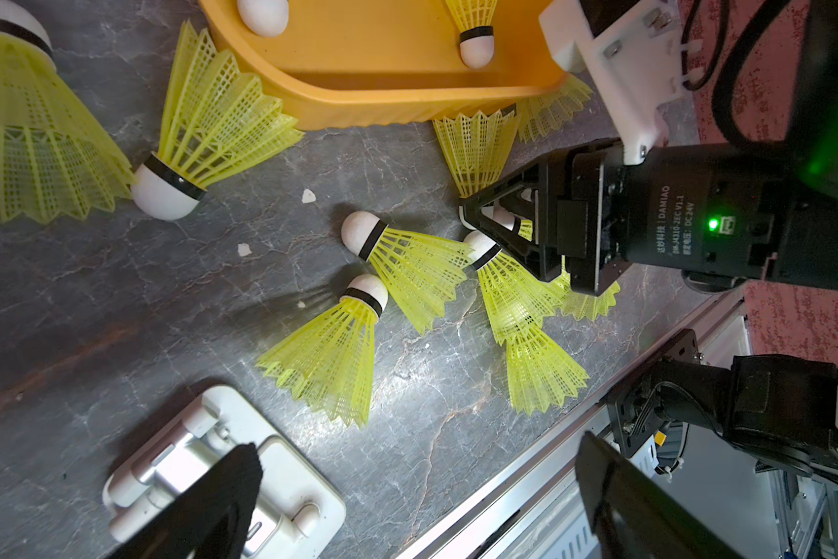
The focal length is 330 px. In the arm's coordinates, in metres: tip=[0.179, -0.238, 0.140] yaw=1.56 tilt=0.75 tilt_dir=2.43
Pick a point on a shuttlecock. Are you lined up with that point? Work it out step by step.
Shuttlecock: pixel (30, 132)
Going straight down, the gripper lands at: (339, 394)
Error right in the picture ≈ -0.117 m
Error up in the picture ≈ 0.104 m
Picture right, in the arm's axes = (cos(yaw), sin(yaw)) = (cos(1.56), sin(1.56)) = (0.011, 1.000)
Picture up, in the arm's axes = (-sin(yaw), cos(yaw)) = (-1.000, 0.011)
Move = error right × picture right + error up × picture up = -0.117 × (0.011, 1.000) + 0.104 × (-1.000, 0.011) = (-0.105, -0.116) m
Goal = tip + move = (0.179, -0.238) + (-0.105, -0.116) = (0.074, -0.354) m
Length of the move = √((-0.105)² + (-0.116)²) = 0.156 m
Lined up (within 0.02 m)? 0.156 ≥ 0.02, so no
